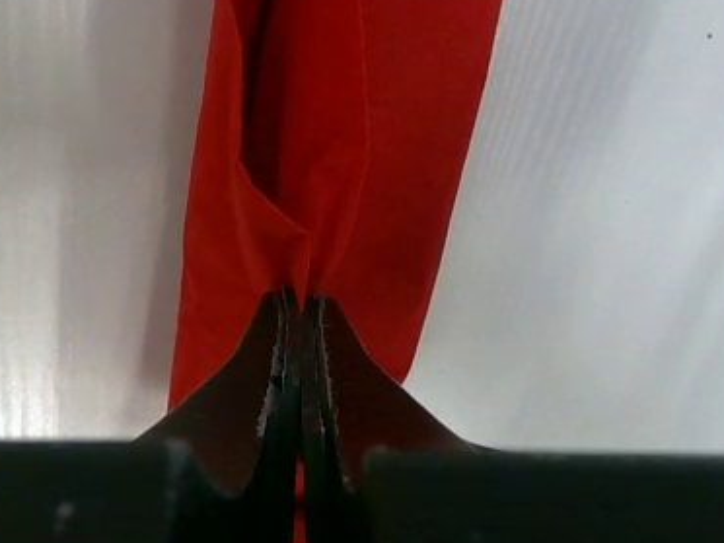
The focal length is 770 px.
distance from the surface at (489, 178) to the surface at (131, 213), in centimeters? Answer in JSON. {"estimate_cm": 10}
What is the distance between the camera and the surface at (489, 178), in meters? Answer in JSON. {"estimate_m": 0.22}
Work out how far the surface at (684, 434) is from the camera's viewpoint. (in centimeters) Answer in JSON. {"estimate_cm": 34}
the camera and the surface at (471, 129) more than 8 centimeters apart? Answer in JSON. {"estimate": true}
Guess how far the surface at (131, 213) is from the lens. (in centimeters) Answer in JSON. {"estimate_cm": 18}
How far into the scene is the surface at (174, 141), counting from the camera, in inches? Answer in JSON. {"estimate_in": 7}
